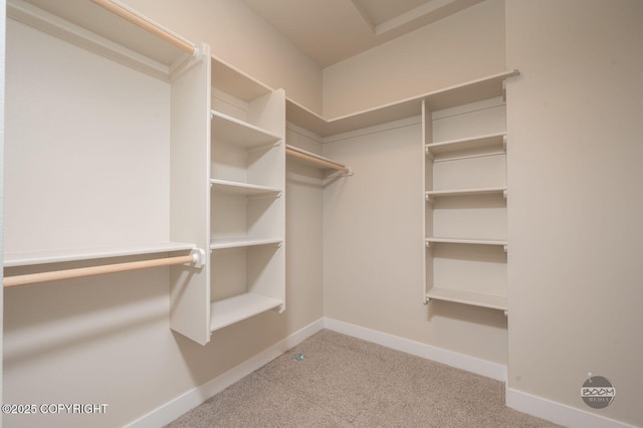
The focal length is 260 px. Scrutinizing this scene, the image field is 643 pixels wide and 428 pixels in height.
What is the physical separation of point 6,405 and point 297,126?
2422 mm

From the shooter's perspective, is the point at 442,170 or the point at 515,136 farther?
the point at 442,170

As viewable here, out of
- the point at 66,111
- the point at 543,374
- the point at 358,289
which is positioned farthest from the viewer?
the point at 358,289

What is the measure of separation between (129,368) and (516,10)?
3.17m

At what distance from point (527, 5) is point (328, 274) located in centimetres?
263

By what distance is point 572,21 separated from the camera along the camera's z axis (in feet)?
5.16

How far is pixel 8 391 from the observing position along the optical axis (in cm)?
108

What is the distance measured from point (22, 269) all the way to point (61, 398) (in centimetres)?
62

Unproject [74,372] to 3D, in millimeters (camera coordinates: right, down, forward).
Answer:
(-1161, 745, 1245)

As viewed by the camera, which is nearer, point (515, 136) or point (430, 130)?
point (515, 136)

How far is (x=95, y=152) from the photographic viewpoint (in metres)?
1.32

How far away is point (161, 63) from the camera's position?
1542mm

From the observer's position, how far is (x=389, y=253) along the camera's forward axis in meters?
2.48

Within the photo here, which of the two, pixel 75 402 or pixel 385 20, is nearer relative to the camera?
pixel 75 402

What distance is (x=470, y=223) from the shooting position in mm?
2074

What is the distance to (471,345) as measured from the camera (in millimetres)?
2072

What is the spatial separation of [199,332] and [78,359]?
53 cm

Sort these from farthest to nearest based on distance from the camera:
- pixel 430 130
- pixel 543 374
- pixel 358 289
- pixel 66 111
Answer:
pixel 358 289
pixel 430 130
pixel 543 374
pixel 66 111

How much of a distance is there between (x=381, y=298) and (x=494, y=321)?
910mm

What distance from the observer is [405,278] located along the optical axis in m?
2.38

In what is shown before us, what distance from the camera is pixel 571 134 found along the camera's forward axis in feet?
5.13

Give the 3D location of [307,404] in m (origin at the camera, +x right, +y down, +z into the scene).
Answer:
(-0.09, 1.23, 1.70)

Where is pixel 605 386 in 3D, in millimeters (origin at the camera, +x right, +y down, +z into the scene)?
(1586, 963, 1478)
